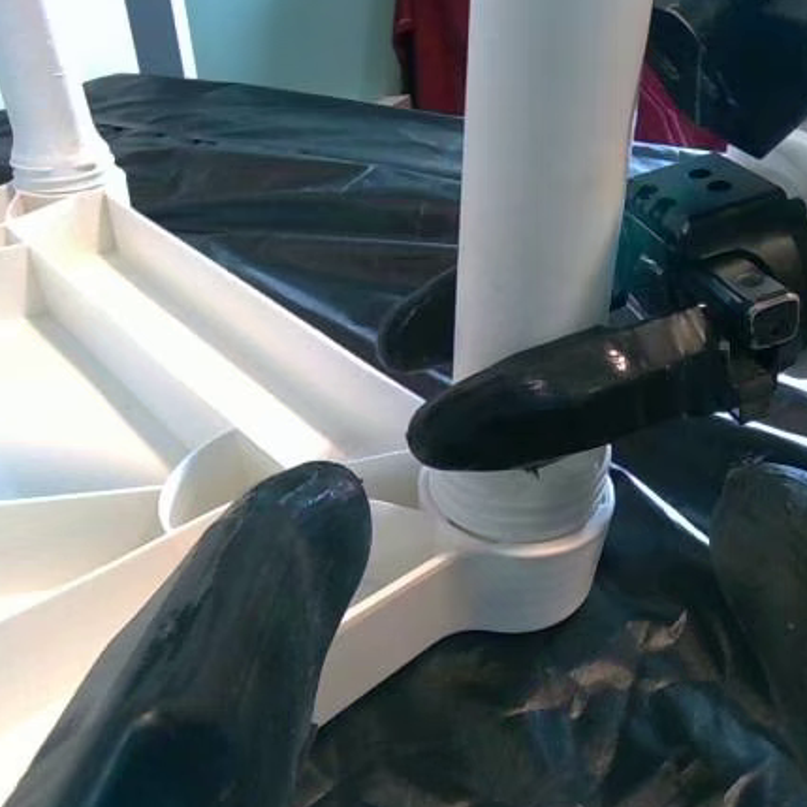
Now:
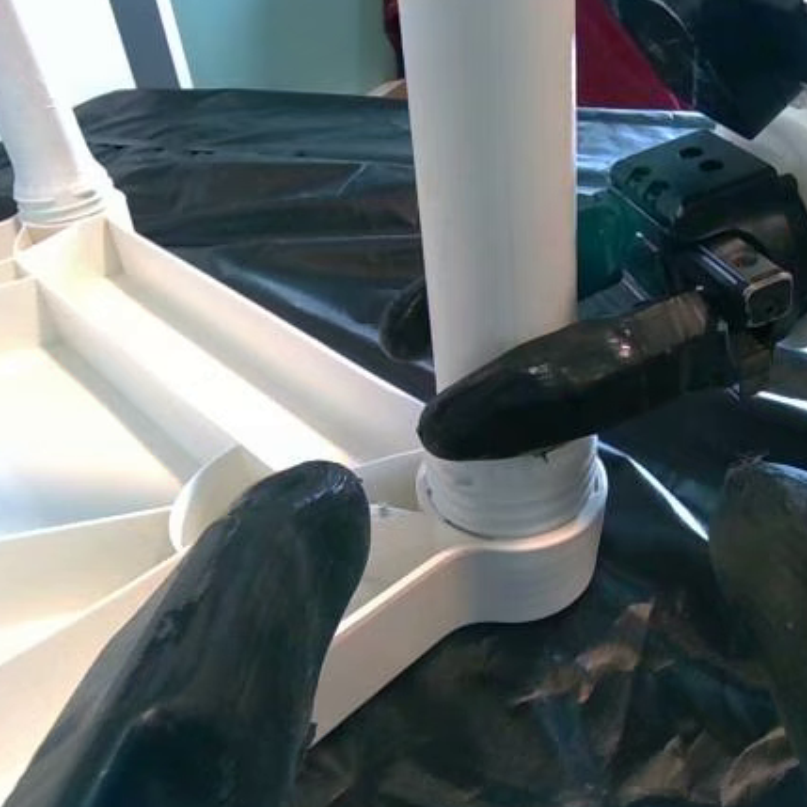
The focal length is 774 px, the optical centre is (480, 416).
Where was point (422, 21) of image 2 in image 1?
moved
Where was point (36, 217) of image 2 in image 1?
[32, 185]
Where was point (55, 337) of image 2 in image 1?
[41, 308]
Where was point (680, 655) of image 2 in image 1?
[675, 677]
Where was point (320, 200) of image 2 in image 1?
[323, 198]
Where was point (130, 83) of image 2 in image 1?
[134, 68]
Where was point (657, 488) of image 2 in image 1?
[657, 503]
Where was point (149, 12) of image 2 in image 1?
[160, 0]
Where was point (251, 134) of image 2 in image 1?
[255, 129]
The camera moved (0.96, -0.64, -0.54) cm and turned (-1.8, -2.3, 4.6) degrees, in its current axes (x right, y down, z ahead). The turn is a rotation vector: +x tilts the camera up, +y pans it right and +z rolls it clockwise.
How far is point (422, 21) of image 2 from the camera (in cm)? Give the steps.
In image 1: it moved, so can't triangulate
Estimated depth ≈ 14.4 cm
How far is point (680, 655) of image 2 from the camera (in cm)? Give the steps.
In image 1: (675, 677)
Lens distortion: small
With the camera's turn undone = (675, 677) rotated by (1.8, 2.3, -4.6) degrees = (726, 635)
Disparity in x = 726 − 680 = 46 px
Pixels from centre = 726 − 480 = 246 px
Depth = (focal length × move right − pixels from centre × move ahead) ÷ disparity = (774 × 0.96 − 246 × (-0.54)) ÷ 46 = (743.04 − (-132.84)) ÷ 46 = 875.88 ÷ 46 = 19.0 cm
